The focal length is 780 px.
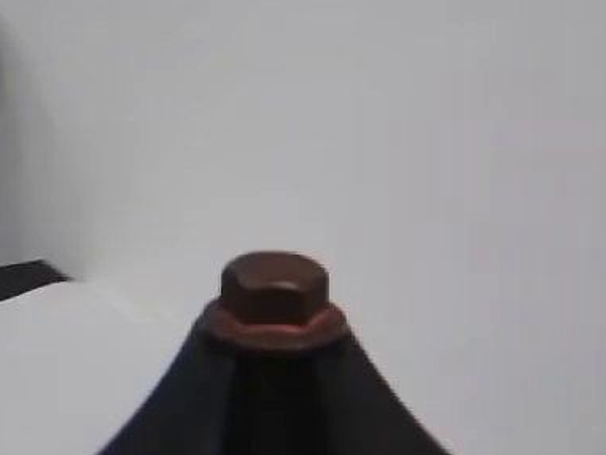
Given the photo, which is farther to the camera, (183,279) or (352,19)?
(183,279)

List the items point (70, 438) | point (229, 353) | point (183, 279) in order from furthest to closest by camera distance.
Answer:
1. point (183, 279)
2. point (70, 438)
3. point (229, 353)

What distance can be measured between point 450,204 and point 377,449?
60.7cm

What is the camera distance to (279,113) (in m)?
0.737

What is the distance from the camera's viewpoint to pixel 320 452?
0.095 meters

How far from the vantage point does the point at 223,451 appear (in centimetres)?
9.0

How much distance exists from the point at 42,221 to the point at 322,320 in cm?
82.2

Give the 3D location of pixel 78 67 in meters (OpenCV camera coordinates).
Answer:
(-0.244, -0.174, 0.835)

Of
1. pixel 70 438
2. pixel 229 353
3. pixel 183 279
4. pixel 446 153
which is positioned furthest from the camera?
pixel 183 279

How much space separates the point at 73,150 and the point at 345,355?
0.796m

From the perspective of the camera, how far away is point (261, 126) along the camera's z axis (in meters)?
0.747

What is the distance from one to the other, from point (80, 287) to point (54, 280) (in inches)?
1.13

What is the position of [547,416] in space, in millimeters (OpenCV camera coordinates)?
(195, 150, 660)

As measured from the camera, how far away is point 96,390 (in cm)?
67.5

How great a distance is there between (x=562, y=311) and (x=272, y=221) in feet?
0.877

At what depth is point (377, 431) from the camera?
8.6cm

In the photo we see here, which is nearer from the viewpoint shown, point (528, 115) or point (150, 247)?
point (528, 115)

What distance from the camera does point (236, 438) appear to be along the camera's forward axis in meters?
0.107

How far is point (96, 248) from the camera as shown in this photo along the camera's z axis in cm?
85.0

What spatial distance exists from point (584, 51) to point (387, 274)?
0.248 metres

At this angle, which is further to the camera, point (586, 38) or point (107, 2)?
point (107, 2)

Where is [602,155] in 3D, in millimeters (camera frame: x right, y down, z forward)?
(229, -57, 617)

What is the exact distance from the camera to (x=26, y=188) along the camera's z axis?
88.5 centimetres
